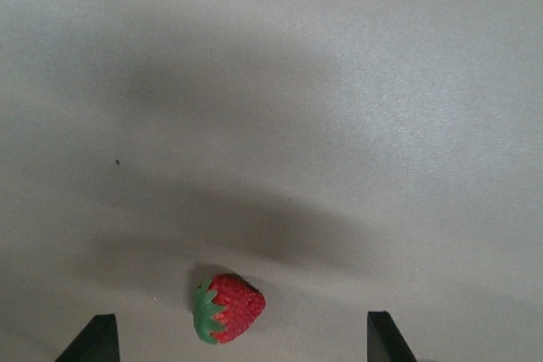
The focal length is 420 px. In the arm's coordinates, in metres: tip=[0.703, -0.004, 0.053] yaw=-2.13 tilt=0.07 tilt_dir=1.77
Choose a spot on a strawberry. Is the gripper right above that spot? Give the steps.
Strawberry: at (228, 304)
Spot straight below the gripper: (254, 265)
Offset right in the image ≈ -0.010 m
Offset up in the image ≈ -0.009 m
Image right, in the arm's axes = (cos(yaw), sin(yaw)) = (cos(-2.13), sin(-2.13)) = (-0.531, -0.848)
Image up, in the arm's axes = (-sin(yaw), cos(yaw)) = (0.848, -0.531)
Move = offset right × image right + offset up × image up = -0.010 × (-0.531, -0.848) + (-0.009) × (0.848, -0.531) = (-0.002, 0.013) m
Target = tip + move = (0.703, -0.004) + (-0.002, 0.013) = (0.701, 0.009) m
Length of the move = √((-0.002)² + 0.013²) = 0.013 m
Lined up (within 0.02 m)? 0.013 < 0.02, so yes
